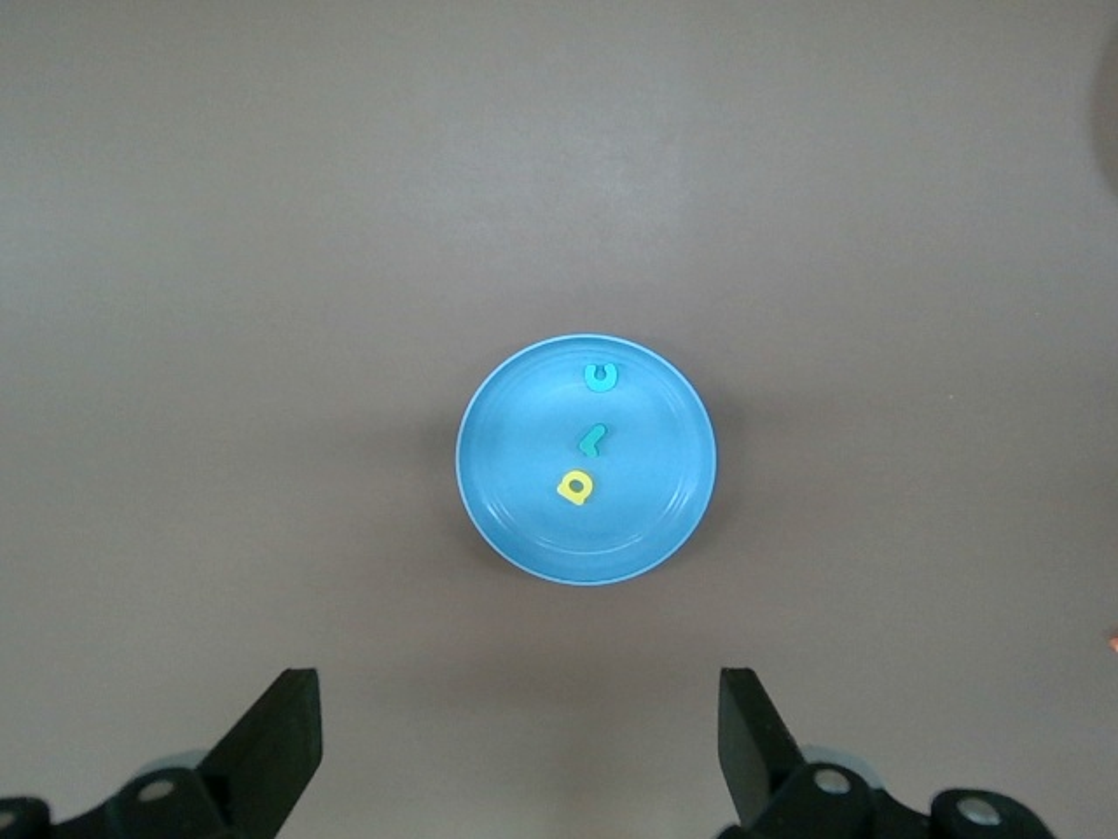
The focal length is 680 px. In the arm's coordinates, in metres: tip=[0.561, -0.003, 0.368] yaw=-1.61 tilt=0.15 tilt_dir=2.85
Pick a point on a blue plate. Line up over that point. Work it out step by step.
Blue plate: pixel (587, 462)
Where the gripper would land: (569, 395)
Error right in the picture ≈ 0.014 m
Error up in the picture ≈ -0.052 m
Picture right, in the arm's axes = (cos(yaw), sin(yaw)) = (cos(-1.61), sin(-1.61)) = (-0.039, -0.999)
Picture up, in the arm's axes = (-sin(yaw), cos(yaw)) = (0.999, -0.039)
Move = error right * picture right + error up * picture up = 0.014 * (-0.039, -0.999) + (-0.052) * (0.999, -0.039) = (-0.052, -0.012) m
New position = tip + move = (0.561, -0.003) + (-0.052, -0.012) = (0.509, -0.015) m
Length of the move = sqrt((-0.052)^2 + (-0.012)^2) = 0.053 m
Already lined up (within 0.02 m)? 0.053 >= 0.02, so no
